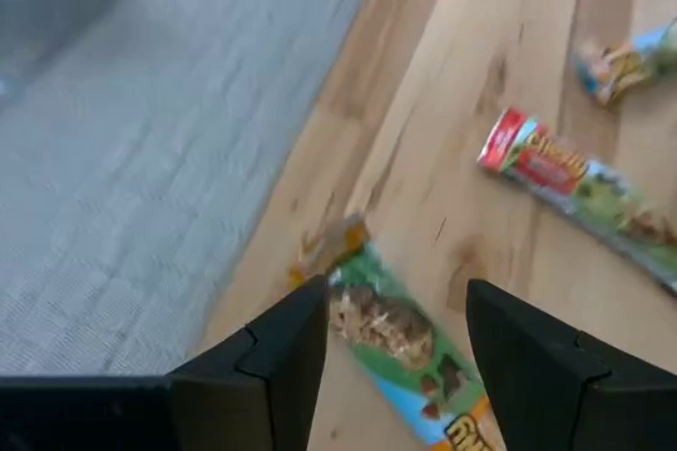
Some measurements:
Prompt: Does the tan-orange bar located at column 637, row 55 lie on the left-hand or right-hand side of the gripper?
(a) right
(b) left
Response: (a) right

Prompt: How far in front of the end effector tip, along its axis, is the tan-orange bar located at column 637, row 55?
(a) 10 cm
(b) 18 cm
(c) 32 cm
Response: (b) 18 cm

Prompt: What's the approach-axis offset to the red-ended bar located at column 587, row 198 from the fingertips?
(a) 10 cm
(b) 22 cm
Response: (a) 10 cm

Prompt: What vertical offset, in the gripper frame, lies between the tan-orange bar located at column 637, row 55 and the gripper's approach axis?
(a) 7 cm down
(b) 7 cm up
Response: (b) 7 cm up

